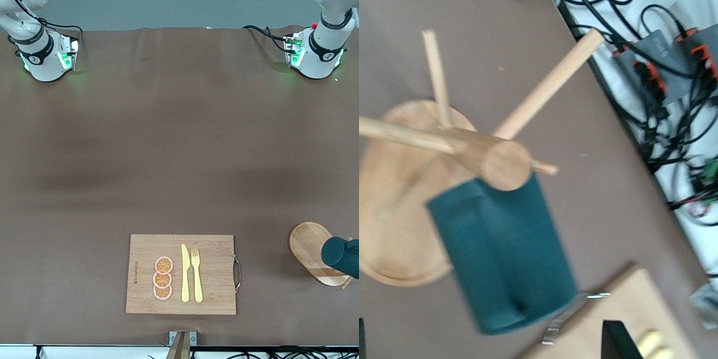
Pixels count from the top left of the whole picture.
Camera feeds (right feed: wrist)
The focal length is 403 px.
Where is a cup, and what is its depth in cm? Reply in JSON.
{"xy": [502, 249], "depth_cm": 23.5}
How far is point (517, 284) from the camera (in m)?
0.238
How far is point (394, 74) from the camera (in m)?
0.436
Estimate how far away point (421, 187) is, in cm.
46.0
